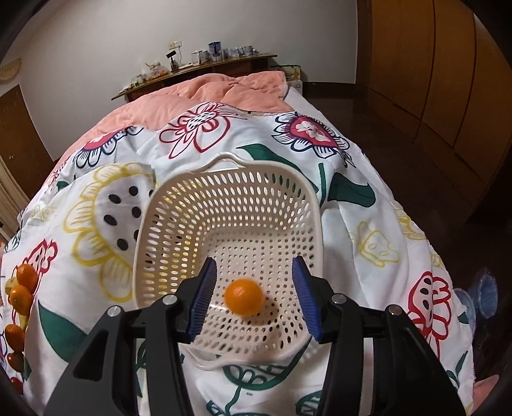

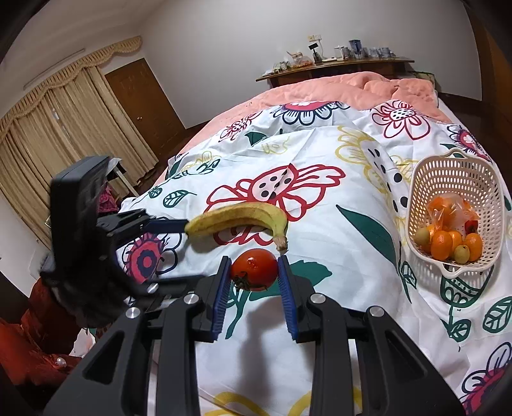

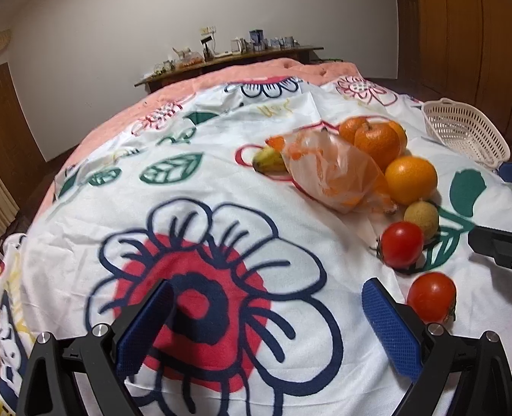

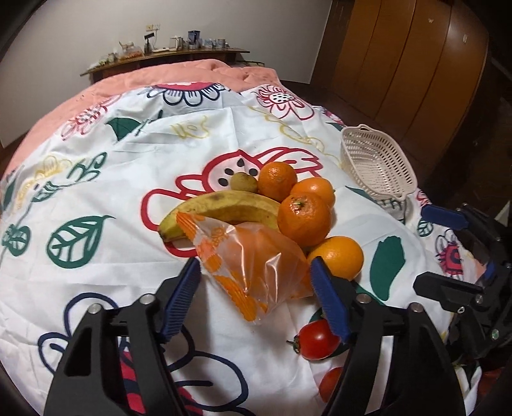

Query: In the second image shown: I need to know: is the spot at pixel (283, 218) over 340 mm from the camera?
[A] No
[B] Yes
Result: A
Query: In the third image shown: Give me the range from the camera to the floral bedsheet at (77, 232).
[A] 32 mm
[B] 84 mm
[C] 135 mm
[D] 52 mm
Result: C
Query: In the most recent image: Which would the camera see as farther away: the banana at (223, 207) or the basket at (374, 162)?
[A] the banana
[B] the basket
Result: B
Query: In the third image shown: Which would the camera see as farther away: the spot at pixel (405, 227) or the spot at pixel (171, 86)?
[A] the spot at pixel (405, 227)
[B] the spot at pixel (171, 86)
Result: B
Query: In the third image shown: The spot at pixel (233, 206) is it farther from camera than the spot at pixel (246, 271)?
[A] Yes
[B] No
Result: A
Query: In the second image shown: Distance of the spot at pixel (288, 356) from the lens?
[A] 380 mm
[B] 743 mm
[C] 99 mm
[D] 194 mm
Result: C
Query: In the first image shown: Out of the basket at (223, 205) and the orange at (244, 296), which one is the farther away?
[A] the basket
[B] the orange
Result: A
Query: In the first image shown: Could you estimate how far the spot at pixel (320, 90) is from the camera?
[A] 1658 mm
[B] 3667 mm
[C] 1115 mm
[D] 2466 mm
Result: D
